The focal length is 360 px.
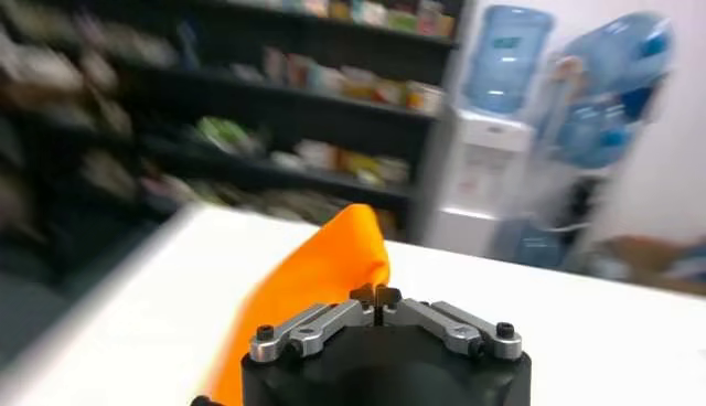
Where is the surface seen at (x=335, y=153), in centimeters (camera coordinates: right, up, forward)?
(-10.5, 26.8, 185.5)

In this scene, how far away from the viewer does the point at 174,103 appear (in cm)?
189.6

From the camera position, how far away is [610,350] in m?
0.503

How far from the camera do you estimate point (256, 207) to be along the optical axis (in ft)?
6.557

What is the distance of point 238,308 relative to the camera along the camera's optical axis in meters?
0.460

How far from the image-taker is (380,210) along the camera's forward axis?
2014 mm

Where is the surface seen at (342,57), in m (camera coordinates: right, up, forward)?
(-0.068, 0.728, 1.776)

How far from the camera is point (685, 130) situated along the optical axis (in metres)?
1.790

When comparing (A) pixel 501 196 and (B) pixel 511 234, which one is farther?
(B) pixel 511 234

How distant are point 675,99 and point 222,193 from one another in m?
2.334

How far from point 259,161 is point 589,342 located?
1.530 metres

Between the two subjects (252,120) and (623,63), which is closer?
(623,63)

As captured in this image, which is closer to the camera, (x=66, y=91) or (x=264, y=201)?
(x=66, y=91)

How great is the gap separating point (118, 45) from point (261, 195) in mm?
985

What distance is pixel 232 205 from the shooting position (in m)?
1.997

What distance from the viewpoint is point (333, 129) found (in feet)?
6.212

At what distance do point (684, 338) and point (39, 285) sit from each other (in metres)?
2.047
